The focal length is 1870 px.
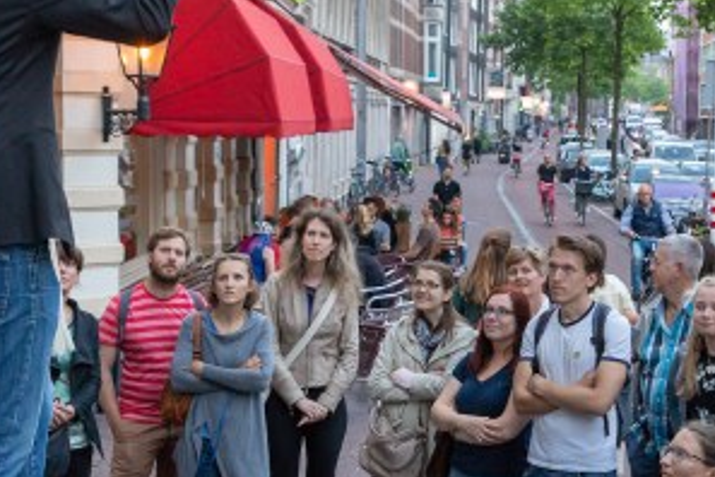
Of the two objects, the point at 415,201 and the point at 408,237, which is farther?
the point at 415,201

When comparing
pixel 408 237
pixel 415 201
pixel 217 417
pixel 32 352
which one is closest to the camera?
pixel 32 352

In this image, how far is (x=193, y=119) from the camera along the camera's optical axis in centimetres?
1518

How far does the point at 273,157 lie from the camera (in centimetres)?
3225

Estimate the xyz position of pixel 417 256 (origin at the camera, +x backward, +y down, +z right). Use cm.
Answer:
(-1796, 17, 58)

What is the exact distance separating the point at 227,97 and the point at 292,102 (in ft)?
1.75

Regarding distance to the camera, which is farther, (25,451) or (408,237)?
(408,237)

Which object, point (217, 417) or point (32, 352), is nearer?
point (32, 352)

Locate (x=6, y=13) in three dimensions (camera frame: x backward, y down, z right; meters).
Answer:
(-4.05, -0.48, -0.74)

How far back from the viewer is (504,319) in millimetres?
7886

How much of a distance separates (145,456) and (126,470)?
11 centimetres

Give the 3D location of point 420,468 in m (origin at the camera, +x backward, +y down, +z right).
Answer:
(-8.36, 1.03, 0.28)

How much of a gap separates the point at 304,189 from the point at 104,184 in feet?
72.5

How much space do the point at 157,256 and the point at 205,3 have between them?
6512 millimetres

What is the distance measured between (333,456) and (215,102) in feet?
21.5

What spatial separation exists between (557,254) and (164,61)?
8.49 m

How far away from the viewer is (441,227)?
76.2 feet

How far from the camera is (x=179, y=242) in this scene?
843 cm

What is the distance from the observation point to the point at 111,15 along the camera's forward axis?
3937 millimetres

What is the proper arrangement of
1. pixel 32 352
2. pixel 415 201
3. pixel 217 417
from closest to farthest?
pixel 32 352 → pixel 217 417 → pixel 415 201

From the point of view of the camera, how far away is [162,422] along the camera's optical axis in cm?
849

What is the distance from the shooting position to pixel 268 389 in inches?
324

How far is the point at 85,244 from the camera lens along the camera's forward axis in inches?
675
